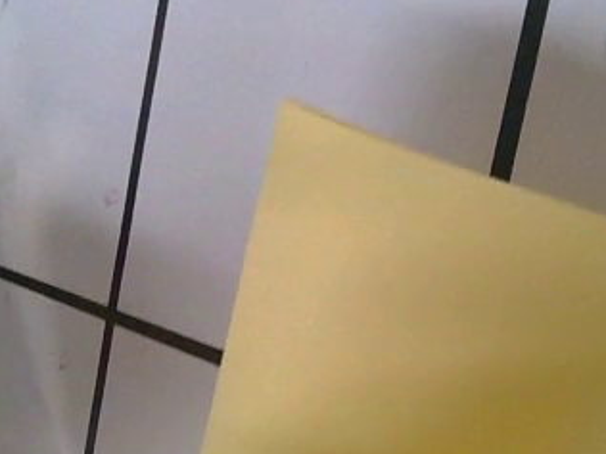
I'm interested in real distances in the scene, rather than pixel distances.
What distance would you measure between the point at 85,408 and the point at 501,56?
0.453 ft

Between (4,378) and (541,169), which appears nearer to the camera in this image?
(541,169)

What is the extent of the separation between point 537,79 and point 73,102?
0.136m

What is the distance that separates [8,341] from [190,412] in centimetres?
8.3

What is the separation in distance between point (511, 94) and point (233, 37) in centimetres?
7.2

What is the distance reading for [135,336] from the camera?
19.0 cm

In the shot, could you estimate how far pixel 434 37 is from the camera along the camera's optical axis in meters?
0.144

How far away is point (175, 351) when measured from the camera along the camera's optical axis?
18.0cm

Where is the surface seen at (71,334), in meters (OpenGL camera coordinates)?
(-0.064, -0.030, -0.208)

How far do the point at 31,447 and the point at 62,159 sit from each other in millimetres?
84

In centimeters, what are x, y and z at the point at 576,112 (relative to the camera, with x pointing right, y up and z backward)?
(4.4, 1.8, -12.5)

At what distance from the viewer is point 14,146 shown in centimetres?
23.6

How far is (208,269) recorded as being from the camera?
0.176 metres

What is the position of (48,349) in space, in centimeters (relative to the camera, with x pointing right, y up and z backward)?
(-7.3, -3.5, -21.4)

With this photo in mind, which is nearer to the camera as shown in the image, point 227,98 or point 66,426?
point 227,98

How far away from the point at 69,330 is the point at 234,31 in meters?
0.093

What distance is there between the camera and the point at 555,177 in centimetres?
12.6

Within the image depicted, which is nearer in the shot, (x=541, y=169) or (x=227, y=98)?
(x=541, y=169)

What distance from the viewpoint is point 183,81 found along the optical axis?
0.188m

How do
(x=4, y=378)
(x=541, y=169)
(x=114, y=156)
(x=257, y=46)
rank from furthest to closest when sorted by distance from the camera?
(x=4, y=378), (x=114, y=156), (x=257, y=46), (x=541, y=169)

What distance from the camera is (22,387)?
22.1 centimetres

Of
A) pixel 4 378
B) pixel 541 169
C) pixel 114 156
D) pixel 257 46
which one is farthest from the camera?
pixel 4 378

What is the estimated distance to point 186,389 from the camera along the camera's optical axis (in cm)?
17.6
